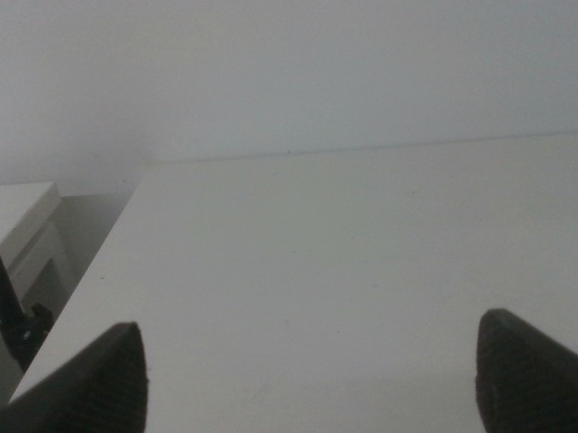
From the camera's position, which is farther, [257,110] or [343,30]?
[257,110]

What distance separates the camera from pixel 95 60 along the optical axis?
60.2 cm

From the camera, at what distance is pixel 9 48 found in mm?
599

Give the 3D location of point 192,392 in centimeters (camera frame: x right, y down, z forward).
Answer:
(-5.9, 10.8, 33.5)

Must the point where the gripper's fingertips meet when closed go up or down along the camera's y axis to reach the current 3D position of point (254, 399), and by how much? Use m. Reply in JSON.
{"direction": "down", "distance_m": 0.080}

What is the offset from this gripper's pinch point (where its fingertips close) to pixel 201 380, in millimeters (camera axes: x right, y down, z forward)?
(-62, 74, 224)

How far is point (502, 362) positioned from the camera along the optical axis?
0.10 metres

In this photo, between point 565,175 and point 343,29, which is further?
point 343,29

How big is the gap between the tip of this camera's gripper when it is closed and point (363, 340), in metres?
0.25

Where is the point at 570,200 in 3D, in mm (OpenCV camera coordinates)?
(253, -15, 485)

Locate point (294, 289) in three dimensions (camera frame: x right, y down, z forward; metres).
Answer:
(0.004, 0.056, 0.415)

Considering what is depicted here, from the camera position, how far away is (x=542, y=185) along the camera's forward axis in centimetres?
51.3

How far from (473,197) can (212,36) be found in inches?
12.46

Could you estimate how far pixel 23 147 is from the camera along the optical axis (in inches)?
25.85

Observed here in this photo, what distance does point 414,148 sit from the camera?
62.5 cm

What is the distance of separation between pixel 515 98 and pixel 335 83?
20.1 centimetres

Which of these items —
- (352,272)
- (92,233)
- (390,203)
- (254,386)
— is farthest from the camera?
(92,233)

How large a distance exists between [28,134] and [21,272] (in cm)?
18.5

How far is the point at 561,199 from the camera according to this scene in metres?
0.49

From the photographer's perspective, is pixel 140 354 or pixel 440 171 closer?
pixel 140 354

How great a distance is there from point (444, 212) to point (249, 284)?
0.19m

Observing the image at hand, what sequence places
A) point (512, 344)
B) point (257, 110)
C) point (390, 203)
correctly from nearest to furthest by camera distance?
point (512, 344) → point (390, 203) → point (257, 110)

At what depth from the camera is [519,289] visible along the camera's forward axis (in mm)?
384

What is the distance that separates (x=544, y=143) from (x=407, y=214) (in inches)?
8.60

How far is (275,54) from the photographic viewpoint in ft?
1.93

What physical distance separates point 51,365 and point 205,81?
13.76 inches

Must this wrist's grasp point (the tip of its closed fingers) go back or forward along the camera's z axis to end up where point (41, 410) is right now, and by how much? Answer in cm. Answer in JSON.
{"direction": "back", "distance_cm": 3.7}
